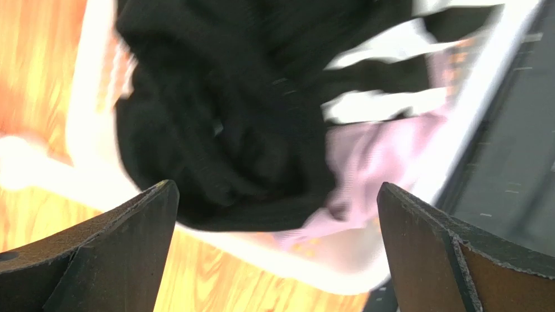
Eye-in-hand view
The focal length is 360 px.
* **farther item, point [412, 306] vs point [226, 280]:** Point [226, 280].
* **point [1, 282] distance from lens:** 2.2in.
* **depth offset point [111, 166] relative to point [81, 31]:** -3.4in.
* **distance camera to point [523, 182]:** 12.1in.
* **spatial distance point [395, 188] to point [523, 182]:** 9.4in.
